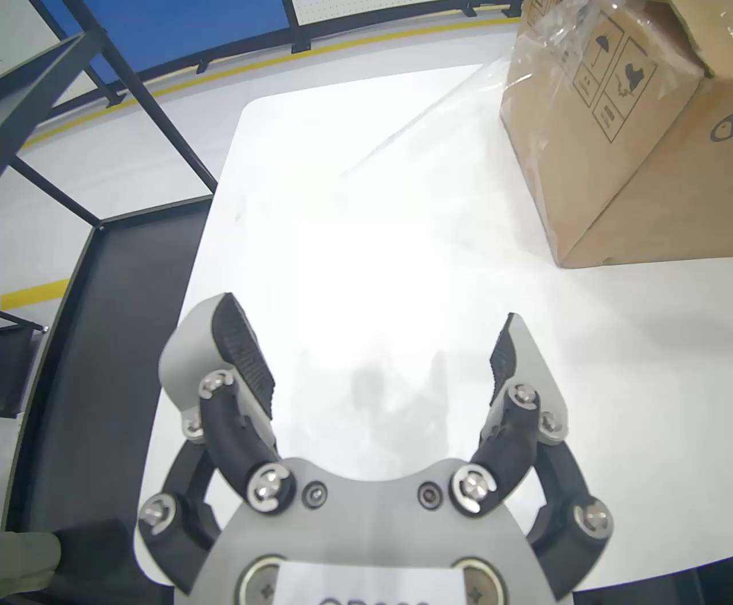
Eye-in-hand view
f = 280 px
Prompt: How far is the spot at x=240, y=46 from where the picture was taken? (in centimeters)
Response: approx. 176.5 cm

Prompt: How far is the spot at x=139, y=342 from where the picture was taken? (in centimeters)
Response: approx. 50.9 cm

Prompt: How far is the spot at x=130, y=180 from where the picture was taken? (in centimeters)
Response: approx. 134.2 cm

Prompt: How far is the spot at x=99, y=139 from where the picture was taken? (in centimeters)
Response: approx. 159.9 cm

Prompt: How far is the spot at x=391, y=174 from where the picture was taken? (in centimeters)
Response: approx. 32.3 cm

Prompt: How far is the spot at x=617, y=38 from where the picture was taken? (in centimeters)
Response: approx. 13.8 cm

